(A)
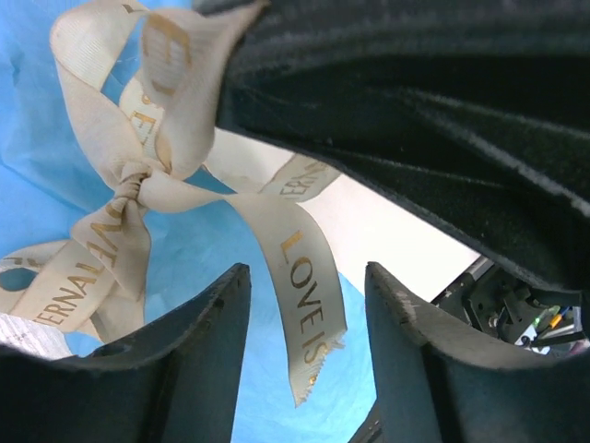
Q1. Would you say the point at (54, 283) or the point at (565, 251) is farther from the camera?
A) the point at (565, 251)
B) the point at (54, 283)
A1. B)

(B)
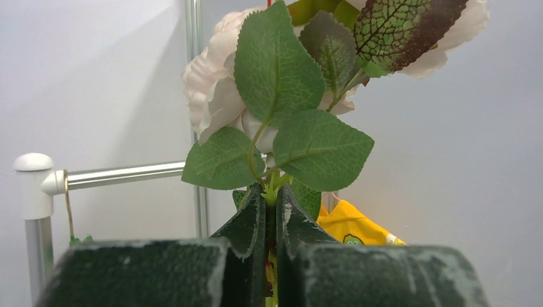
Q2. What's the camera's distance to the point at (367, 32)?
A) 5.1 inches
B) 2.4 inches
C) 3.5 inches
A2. C)

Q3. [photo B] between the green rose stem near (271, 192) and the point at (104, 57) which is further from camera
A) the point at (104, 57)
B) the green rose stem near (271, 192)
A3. A)

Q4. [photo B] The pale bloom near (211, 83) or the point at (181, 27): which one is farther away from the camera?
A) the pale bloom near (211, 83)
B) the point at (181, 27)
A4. B)

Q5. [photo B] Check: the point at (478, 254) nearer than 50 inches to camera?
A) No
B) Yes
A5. B)

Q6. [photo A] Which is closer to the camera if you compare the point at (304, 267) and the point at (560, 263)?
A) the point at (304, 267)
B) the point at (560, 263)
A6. B)

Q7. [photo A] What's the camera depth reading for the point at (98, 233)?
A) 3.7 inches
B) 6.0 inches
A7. B)

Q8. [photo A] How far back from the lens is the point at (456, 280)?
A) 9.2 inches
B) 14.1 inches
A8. B)

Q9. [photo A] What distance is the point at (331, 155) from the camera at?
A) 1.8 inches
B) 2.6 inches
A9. B)

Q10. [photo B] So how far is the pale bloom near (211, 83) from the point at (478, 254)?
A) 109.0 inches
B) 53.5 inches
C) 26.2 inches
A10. C)

